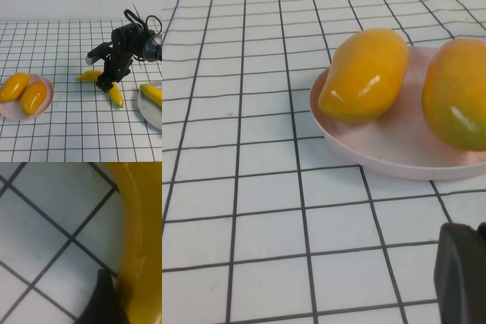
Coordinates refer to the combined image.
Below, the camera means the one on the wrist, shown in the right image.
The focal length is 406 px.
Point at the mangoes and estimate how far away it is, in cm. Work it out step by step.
Pixel: (363, 75)
Edges: (331, 63), (400, 88)
Size in the image = sqrt((400 - 331)**2 + (88 - 63)**2) = 73 px
Physical size ~ 6.0 cm
Depth = focal length * physical size / size in the image = 406 * 6.0 / 73 = 33.4 cm
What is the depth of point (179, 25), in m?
0.530
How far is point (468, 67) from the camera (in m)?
0.299
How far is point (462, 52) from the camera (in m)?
0.315
